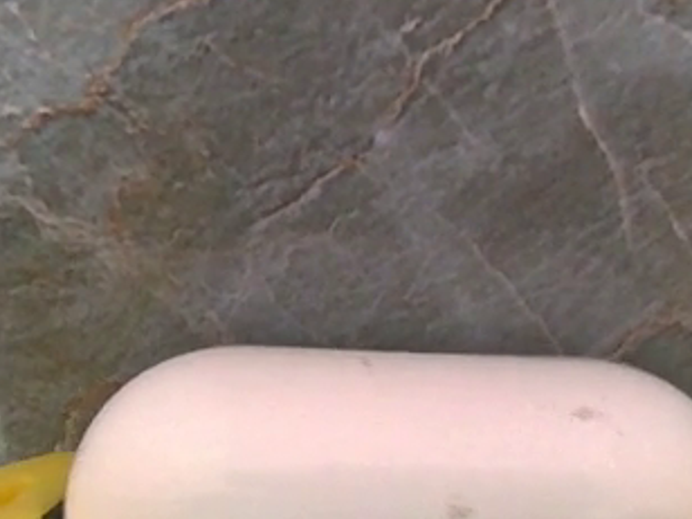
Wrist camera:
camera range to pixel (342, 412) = 8 centimetres
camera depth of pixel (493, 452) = 7 centimetres
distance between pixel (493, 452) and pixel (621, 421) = 1 centimetre
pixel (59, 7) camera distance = 7 centimetres
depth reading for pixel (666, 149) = 8 centimetres
